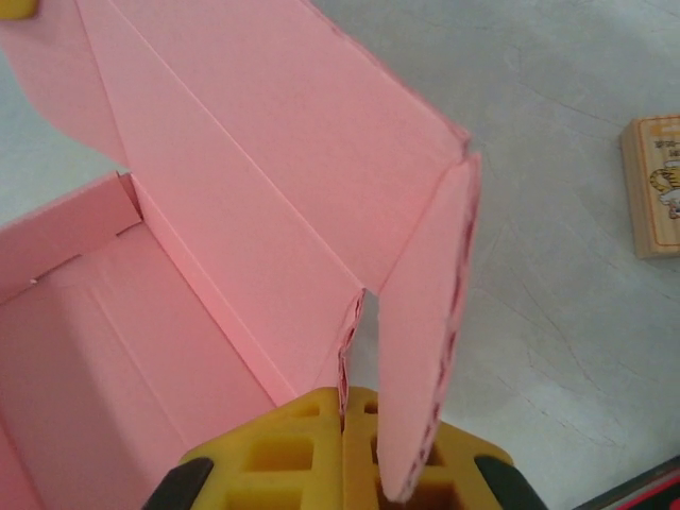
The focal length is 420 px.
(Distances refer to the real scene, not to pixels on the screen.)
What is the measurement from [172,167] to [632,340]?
198mm

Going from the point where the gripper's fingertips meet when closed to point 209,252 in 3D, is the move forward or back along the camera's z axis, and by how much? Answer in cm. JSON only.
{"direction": "forward", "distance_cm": 7.1}

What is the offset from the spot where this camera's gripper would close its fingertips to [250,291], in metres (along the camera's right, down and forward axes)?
(-0.031, -0.023, 0.055)

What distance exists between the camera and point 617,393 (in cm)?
17.1

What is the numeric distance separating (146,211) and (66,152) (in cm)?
9.4

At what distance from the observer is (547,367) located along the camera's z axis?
0.179 m

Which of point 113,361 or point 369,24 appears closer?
point 113,361

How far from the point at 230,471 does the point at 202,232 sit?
0.369 ft

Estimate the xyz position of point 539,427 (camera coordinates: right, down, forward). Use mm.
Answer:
(86, 72, 175)

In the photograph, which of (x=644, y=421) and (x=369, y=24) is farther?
(x=369, y=24)

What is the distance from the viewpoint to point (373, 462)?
0.064 metres

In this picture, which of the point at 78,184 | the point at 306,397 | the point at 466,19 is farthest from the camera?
the point at 78,184

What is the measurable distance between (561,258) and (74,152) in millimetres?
284

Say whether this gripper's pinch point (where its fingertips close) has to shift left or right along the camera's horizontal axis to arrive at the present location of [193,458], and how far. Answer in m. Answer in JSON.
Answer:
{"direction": "left", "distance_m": 0.023}

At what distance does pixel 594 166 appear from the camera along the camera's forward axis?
19.1 cm

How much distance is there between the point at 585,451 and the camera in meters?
0.169

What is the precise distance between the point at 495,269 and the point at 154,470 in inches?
7.11

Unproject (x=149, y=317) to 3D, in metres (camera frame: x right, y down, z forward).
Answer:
(-0.095, 0.031, 0.213)

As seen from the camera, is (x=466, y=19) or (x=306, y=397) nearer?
(x=306, y=397)

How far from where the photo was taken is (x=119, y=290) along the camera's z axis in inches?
8.62

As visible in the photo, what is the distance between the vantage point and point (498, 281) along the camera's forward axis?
0.624 ft

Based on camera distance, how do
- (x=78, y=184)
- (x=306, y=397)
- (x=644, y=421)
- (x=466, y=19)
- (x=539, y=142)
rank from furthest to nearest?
(x=78, y=184) → (x=466, y=19) → (x=539, y=142) → (x=644, y=421) → (x=306, y=397)

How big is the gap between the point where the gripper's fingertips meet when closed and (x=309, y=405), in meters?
0.013

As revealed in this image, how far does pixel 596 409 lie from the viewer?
17.1 centimetres

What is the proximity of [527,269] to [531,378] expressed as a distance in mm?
48

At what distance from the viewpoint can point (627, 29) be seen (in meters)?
0.201

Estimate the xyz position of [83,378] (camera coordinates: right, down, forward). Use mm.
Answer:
(-124, 60, 203)
